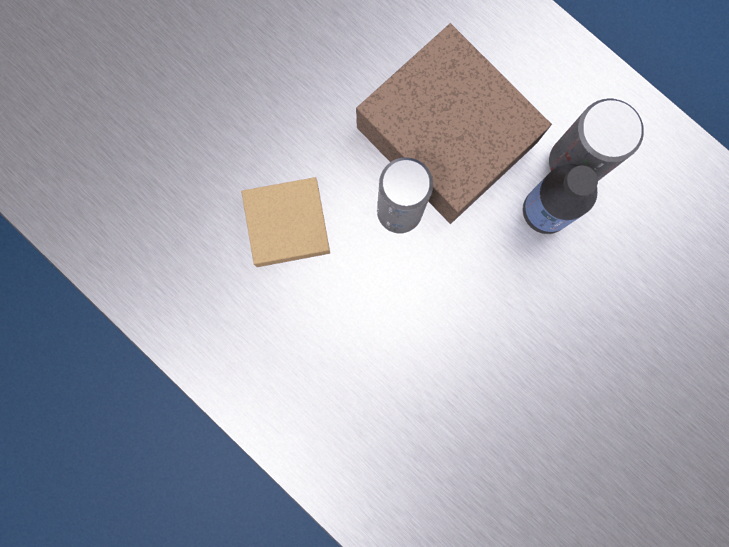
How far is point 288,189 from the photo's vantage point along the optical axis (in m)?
0.787

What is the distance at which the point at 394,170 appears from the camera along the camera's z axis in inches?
26.77

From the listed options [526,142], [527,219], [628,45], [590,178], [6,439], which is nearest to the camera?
[590,178]

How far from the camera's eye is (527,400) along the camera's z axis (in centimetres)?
78.5

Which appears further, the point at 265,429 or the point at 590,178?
the point at 265,429

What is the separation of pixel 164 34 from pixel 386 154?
0.307 metres

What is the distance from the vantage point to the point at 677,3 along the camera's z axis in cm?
174.2

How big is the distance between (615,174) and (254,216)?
1.383ft

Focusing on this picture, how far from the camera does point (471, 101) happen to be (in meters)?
0.758

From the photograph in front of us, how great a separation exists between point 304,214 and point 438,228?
0.156 m

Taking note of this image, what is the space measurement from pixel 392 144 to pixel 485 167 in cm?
10.2

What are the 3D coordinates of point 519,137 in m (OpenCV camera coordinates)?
(0.167, -0.147, 0.753)

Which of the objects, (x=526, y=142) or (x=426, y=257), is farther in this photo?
(x=426, y=257)

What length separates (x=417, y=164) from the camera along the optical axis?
0.681 m

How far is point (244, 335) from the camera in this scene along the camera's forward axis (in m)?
0.794

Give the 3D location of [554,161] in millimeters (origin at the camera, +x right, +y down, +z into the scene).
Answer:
(215, -127, 793)

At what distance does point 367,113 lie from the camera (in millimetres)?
757

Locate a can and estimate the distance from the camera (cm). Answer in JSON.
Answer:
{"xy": [403, 194], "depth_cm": 67.7}
